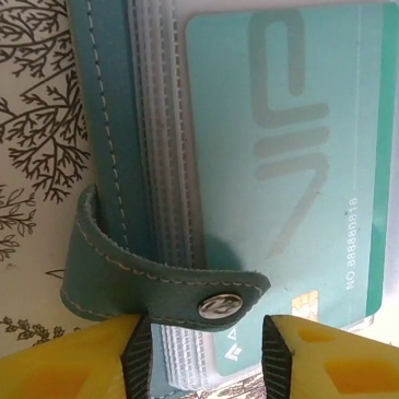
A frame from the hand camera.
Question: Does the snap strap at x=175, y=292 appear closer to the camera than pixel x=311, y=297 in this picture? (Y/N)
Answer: Y.

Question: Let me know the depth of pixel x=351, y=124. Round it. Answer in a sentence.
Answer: The distance between the lens and pixel x=351, y=124 is 10 centimeters.

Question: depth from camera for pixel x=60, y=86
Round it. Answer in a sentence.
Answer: Measured from the camera, pixel x=60, y=86 is 8 centimeters away.

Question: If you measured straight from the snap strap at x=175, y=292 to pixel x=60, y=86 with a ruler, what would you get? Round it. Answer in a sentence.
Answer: The 3D distance between the snap strap at x=175, y=292 and pixel x=60, y=86 comes to 5 centimeters.

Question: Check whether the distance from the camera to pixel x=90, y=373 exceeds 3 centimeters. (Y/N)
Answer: Y.

